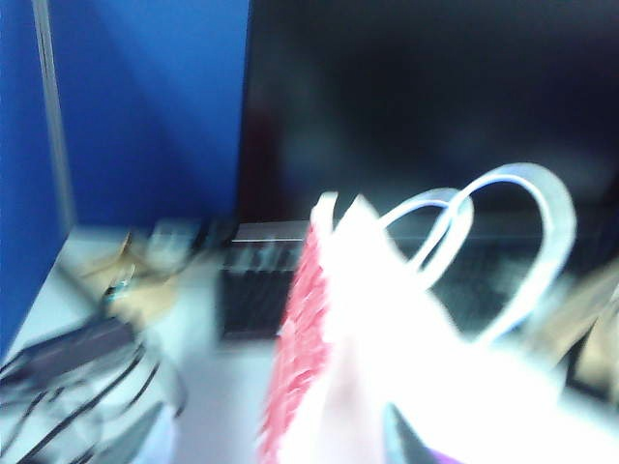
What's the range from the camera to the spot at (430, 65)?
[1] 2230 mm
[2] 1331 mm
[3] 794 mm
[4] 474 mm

4

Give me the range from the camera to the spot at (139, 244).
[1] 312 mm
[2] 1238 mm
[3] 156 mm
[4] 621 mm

4

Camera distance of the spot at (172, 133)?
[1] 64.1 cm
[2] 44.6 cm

1

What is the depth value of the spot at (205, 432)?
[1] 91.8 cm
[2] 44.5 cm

2

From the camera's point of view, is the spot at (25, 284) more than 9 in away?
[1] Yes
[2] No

1

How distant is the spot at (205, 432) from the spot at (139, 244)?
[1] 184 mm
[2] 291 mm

2

